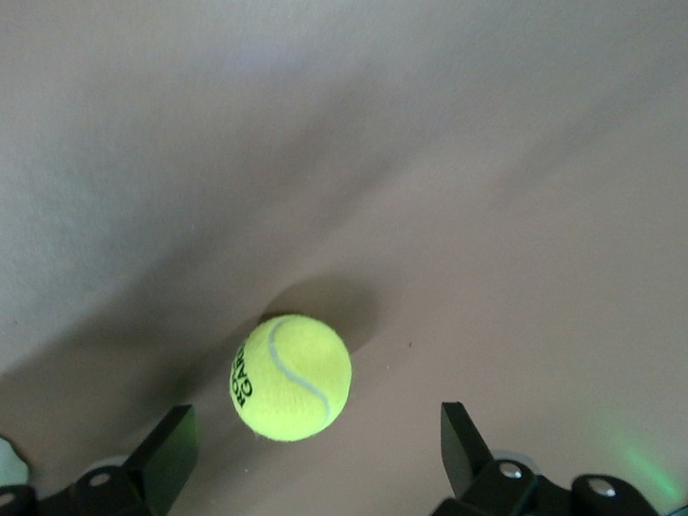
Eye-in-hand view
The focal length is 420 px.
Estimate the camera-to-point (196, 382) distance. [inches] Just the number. 10.5
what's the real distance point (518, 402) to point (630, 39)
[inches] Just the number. 10.2
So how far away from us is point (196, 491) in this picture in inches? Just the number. 12.3
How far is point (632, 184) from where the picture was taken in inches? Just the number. 10.1
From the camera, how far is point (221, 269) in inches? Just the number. 9.2
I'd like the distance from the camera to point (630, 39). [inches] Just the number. 8.5
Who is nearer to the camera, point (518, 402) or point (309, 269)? point (309, 269)
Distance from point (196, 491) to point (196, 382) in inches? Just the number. 4.3
